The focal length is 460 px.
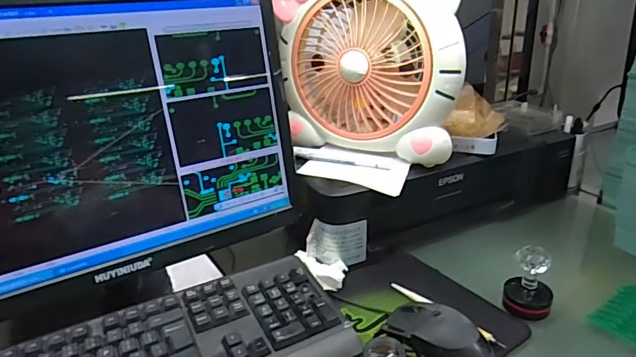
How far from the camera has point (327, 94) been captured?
63.8 cm

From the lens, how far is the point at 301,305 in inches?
19.62

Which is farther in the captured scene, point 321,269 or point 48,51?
point 321,269

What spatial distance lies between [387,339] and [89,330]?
29.4cm

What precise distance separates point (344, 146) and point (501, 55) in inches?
16.93

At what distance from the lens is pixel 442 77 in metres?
0.556

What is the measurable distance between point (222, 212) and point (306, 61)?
24.1cm

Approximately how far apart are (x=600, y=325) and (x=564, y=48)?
1.505m

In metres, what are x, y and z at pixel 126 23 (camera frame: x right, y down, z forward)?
(-0.191, -0.155, 0.466)

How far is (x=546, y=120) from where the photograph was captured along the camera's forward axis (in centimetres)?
76.3

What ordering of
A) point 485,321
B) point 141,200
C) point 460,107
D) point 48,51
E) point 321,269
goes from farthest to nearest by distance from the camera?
point 141,200 > point 460,107 > point 321,269 > point 485,321 > point 48,51

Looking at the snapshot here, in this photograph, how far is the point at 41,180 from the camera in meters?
0.459

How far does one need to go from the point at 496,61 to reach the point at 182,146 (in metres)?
0.650

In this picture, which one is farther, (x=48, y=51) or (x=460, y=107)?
(x=460, y=107)

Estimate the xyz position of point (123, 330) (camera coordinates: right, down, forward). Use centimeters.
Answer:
(-19.1, 15.0, 46.9)

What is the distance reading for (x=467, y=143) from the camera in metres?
0.649

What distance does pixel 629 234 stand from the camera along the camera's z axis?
2.023ft

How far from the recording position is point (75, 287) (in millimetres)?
565

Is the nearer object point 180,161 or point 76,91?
point 76,91

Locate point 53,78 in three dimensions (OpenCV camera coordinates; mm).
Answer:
(-249, -95, 445)

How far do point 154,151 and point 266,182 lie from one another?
140mm

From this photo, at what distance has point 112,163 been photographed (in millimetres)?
485

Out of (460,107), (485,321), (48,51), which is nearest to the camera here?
(48,51)
